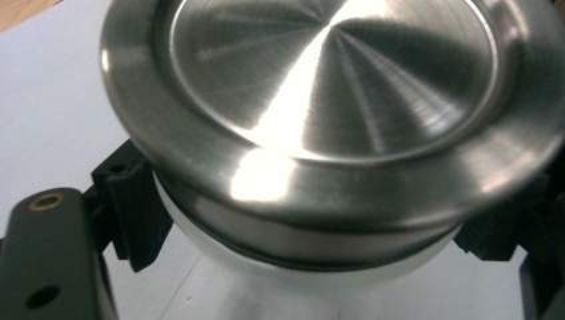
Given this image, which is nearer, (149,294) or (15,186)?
(149,294)

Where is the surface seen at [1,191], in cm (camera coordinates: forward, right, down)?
(19.6, -19.2, 2.1)

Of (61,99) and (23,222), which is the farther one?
(61,99)

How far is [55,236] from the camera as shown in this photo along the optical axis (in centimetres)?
5.8

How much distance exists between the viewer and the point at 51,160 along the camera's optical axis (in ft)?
0.692

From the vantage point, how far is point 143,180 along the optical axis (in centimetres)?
7.7

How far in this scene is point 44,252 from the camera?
0.179 feet

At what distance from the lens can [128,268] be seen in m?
0.174

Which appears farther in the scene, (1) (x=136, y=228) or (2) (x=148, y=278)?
(2) (x=148, y=278)

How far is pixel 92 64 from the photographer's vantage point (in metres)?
0.269

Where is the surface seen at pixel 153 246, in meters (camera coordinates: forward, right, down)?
(0.084, -0.037, 0.025)

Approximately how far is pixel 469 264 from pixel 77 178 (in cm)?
27.5

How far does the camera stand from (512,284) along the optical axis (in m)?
0.183

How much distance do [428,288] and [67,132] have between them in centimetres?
28.3

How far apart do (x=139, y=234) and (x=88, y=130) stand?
19.4 cm

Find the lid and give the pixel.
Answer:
[333, 100]

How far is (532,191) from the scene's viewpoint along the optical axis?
0.227 feet

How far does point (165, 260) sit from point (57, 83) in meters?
0.196
